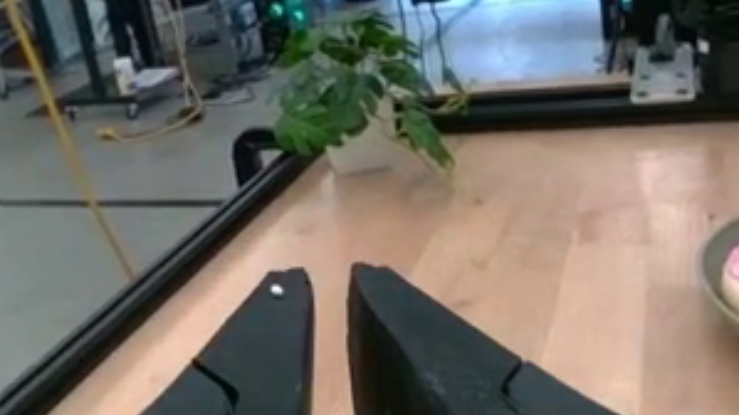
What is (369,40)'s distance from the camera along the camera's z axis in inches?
27.65

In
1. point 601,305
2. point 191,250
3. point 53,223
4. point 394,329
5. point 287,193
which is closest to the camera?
point 394,329

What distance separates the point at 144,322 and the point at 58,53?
480.6 centimetres

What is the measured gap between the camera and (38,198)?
3.278 meters

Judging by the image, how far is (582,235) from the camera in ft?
1.816

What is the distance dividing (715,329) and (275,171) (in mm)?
391

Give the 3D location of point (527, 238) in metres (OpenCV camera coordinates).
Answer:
(0.103, 0.019, 0.560)

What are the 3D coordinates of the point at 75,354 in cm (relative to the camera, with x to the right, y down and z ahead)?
(-17.6, 8.8, 46.5)

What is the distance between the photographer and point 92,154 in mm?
3885

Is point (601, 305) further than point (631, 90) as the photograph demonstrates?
No

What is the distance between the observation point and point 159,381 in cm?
45.5

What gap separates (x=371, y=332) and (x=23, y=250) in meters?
2.987

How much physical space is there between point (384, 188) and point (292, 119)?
0.096 metres

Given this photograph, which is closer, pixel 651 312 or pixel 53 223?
pixel 651 312

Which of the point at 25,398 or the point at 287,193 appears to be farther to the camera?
the point at 287,193

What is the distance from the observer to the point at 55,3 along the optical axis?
4735 mm

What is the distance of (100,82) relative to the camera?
4590 millimetres

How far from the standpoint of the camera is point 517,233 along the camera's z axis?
0.570m

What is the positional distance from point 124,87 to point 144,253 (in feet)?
6.807

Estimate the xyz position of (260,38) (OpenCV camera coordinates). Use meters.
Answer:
(-0.685, -1.058, 4.905)

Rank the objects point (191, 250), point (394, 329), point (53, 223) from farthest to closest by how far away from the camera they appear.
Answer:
1. point (53, 223)
2. point (191, 250)
3. point (394, 329)

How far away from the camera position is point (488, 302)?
19.36 inches

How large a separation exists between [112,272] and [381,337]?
2.585 m
